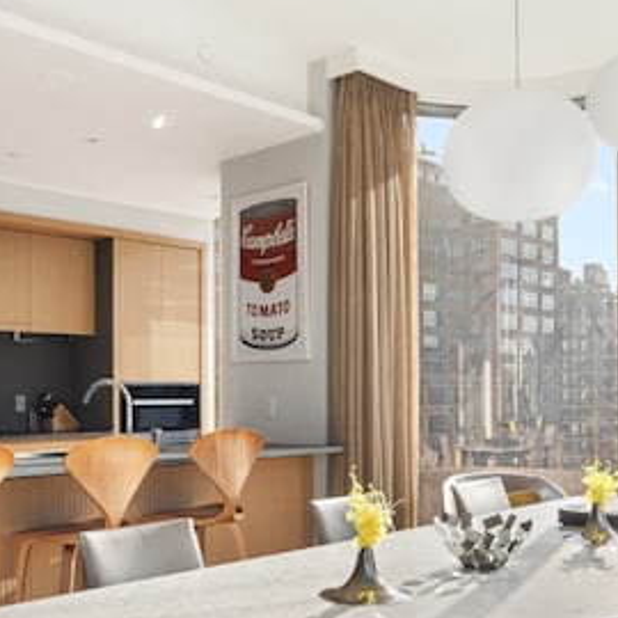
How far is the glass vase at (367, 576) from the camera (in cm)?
192.7
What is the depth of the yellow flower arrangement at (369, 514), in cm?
189.6
